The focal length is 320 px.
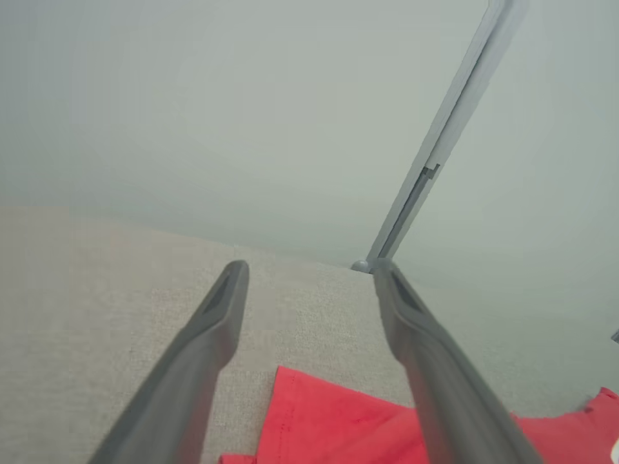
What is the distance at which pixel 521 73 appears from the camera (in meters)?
0.566

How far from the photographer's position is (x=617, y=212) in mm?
736

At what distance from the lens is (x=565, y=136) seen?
63.3 centimetres

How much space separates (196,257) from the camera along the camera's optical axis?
0.346m

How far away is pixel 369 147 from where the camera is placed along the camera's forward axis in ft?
1.939

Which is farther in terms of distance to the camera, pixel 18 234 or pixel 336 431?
pixel 18 234

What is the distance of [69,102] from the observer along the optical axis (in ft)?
1.556

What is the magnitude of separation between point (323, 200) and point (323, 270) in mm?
253

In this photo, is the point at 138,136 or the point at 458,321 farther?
the point at 138,136

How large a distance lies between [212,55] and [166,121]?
0.130m

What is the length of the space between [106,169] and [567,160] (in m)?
0.916

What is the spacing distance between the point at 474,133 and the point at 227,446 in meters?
0.658

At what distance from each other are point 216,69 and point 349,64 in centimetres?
21.2

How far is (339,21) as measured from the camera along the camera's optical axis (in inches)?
18.72

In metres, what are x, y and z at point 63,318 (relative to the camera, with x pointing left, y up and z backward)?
(0.176, -0.062, -0.226)

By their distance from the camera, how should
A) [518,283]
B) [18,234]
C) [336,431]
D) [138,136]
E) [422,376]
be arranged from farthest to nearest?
[518,283] → [138,136] → [18,234] → [336,431] → [422,376]

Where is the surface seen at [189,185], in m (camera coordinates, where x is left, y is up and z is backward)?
(0.218, 0.084, -0.574)

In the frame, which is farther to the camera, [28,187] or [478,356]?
[28,187]

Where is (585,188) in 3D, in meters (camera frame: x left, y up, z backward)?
(-0.633, 0.100, -0.697)

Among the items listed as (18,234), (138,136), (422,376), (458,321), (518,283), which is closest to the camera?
(422,376)

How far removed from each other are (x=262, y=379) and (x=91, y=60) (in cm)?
50.7

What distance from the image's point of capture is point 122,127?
1.662 ft

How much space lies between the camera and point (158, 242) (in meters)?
0.350
